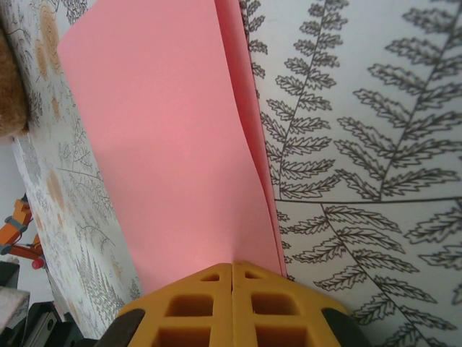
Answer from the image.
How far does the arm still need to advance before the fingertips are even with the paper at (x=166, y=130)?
1.2 inches or so.
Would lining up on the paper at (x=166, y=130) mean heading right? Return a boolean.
False
